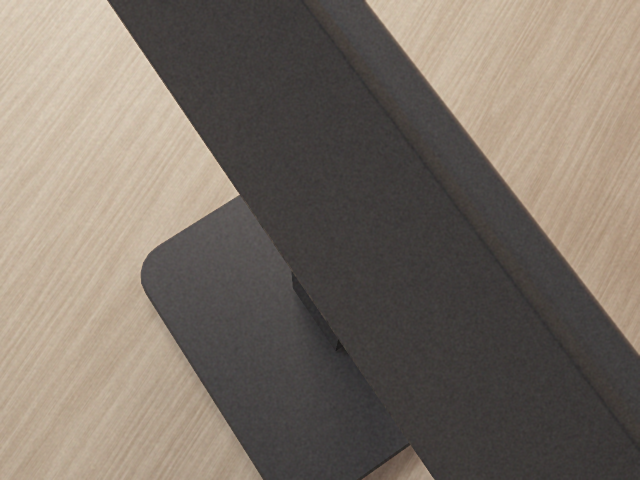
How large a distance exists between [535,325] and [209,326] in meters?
0.46

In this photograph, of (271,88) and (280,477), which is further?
(280,477)

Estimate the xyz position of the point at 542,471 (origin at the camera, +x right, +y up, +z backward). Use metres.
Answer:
(0.061, -0.063, -0.231)

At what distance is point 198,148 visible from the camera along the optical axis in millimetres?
653

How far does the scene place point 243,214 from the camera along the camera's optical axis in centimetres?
62.8

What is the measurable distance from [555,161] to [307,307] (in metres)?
0.23

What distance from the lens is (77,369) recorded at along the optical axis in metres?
0.61

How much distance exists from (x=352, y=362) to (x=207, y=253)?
0.13 m

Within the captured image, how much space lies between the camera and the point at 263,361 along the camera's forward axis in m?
0.60

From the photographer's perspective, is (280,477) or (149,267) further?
(149,267)

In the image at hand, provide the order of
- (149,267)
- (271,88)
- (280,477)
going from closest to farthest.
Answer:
(271,88)
(280,477)
(149,267)

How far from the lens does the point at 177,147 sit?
2.142ft

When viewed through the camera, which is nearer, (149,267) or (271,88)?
(271,88)

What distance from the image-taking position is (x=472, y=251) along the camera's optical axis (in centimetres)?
17.7

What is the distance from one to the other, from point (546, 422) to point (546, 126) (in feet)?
1.62

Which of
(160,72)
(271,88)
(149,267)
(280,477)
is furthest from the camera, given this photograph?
(149,267)

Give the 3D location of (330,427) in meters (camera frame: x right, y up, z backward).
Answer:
(0.007, -0.130, -0.587)

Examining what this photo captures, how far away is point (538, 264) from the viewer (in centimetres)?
15.9

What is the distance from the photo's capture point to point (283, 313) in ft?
2.00

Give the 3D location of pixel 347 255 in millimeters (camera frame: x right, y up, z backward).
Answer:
(10, -6, -302)

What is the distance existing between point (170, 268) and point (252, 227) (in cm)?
6.7

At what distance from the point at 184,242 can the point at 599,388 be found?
0.49 m

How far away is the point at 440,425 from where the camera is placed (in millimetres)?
332
